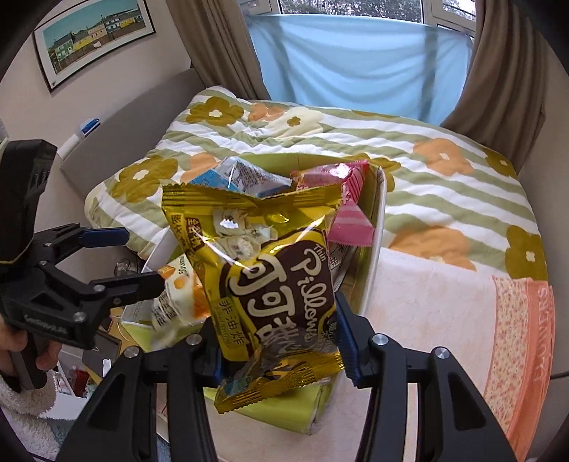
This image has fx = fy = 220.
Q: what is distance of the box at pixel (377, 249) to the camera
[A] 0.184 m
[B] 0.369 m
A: [A]
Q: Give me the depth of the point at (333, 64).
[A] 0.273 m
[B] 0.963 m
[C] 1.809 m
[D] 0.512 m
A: [B]
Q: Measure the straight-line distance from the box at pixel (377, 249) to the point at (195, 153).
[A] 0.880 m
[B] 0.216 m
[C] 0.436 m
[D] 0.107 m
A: [A]
